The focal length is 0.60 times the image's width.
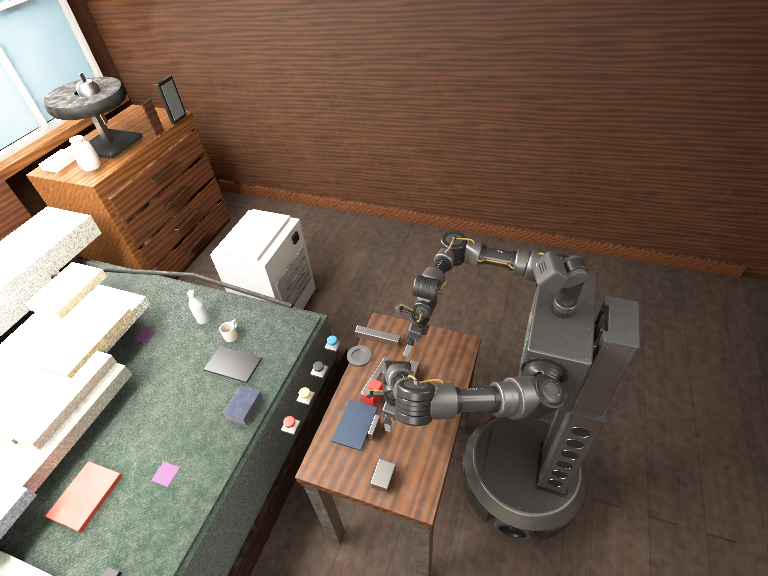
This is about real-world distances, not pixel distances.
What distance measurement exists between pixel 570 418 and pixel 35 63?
383.1cm

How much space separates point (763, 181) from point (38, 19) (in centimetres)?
461.6

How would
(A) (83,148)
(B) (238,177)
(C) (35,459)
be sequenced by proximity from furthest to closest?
(B) (238,177) → (A) (83,148) → (C) (35,459)

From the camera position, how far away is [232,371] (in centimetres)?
215.5

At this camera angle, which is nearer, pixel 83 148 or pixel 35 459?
pixel 35 459

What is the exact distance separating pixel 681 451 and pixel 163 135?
3551mm

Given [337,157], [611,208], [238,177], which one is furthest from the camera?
[238,177]

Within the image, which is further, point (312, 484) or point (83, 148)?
point (83, 148)

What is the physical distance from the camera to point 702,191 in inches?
113.87

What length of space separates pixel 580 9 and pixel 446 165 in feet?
4.011

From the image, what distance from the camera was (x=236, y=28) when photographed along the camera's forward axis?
3165 millimetres

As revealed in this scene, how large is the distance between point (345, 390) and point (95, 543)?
1.033 m

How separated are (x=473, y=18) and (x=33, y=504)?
309.1 centimetres

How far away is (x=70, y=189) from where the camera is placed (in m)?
2.779

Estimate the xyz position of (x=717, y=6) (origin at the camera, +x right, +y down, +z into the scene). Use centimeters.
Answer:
(159.6, -134.7, 225.8)

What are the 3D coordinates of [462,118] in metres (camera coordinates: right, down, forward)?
(0.512, -1.106, 3.078)

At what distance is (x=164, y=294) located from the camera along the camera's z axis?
2.549 meters

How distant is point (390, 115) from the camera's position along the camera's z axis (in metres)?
3.236

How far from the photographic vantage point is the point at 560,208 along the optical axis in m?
3.301

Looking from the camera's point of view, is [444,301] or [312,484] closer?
[312,484]

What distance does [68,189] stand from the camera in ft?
9.140

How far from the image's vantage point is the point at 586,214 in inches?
128.58

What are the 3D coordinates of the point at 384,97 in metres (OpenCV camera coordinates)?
(0.003, -1.275, 3.157)
